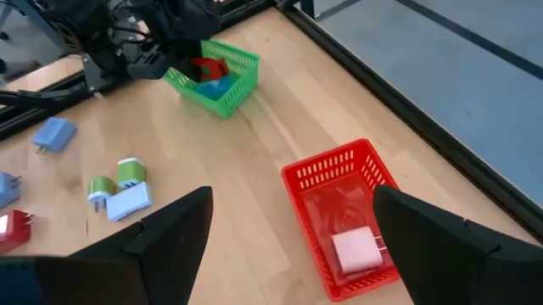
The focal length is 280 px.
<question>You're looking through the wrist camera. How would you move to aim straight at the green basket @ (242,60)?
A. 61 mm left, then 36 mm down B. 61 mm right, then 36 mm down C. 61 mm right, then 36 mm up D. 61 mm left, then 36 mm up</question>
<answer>D. 61 mm left, then 36 mm up</answer>
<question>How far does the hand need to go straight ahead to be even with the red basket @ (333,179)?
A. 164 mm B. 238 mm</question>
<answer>B. 238 mm</answer>
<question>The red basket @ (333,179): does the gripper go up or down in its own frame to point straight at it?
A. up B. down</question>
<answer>B. down</answer>
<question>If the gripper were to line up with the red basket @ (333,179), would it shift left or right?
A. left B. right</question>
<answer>B. right</answer>
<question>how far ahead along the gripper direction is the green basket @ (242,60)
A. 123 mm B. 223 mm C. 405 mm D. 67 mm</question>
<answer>C. 405 mm</answer>
